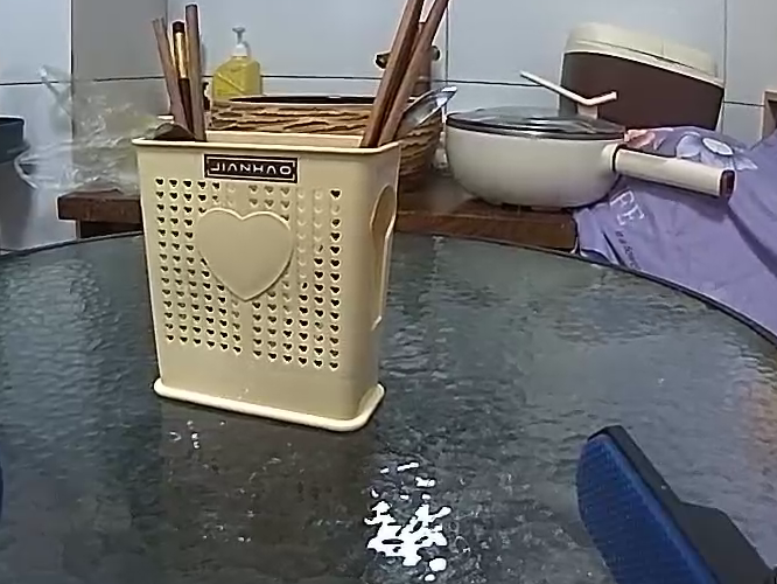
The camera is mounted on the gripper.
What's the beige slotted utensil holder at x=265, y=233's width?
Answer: 136 mm
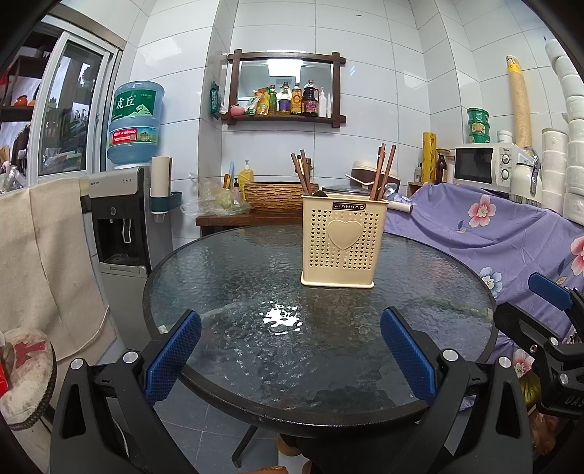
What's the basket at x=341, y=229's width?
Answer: 131 mm
